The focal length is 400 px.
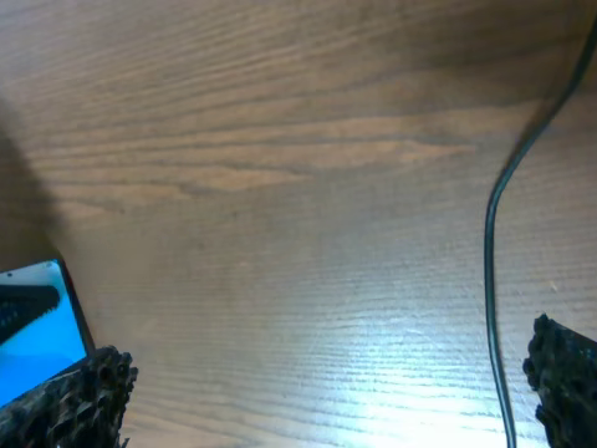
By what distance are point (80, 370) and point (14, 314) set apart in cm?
28.1

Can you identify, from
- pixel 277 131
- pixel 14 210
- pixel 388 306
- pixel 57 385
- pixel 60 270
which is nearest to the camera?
pixel 57 385

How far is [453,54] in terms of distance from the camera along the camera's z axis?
22.7cm

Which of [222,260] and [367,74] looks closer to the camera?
[367,74]

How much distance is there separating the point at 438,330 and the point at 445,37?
170mm

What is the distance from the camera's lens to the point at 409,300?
24.1 cm

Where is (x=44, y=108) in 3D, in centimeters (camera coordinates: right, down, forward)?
(-23.0, -10.4, 37.0)

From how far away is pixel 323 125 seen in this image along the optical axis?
26.0 centimetres

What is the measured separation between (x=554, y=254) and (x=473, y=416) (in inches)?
4.03

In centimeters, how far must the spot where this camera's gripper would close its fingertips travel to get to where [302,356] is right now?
18.4

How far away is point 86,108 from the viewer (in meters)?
0.348

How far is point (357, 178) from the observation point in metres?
0.252

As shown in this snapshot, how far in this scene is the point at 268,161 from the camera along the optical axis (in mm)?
277

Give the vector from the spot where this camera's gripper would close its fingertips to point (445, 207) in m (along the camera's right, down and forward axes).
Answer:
(0.082, -0.044, 0.136)

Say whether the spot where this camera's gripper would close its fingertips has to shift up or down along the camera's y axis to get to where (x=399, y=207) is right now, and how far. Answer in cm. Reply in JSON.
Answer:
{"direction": "up", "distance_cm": 4.5}

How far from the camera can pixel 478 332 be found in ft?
0.739

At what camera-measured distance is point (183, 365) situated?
313mm

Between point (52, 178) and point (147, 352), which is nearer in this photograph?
point (147, 352)

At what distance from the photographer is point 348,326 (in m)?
0.257

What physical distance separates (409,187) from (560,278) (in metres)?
0.093

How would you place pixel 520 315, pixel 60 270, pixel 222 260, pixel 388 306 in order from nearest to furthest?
pixel 520 315 < pixel 388 306 < pixel 222 260 < pixel 60 270

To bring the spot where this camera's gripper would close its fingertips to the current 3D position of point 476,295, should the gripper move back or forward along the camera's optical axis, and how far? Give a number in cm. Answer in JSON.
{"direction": "forward", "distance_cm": 13.0}

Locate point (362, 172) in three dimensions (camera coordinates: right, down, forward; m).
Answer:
(0.040, -0.032, 0.251)

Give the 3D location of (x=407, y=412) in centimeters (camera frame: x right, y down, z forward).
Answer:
(6.6, 11.5, 24.3)

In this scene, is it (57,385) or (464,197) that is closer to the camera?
(57,385)

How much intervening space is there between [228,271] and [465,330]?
0.162 meters

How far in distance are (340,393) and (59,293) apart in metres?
0.246
